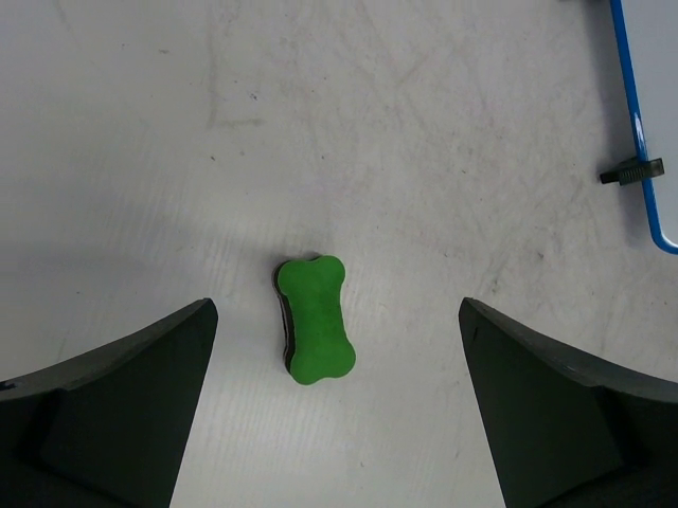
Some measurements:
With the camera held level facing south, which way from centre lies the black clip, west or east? west
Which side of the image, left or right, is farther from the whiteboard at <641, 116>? left
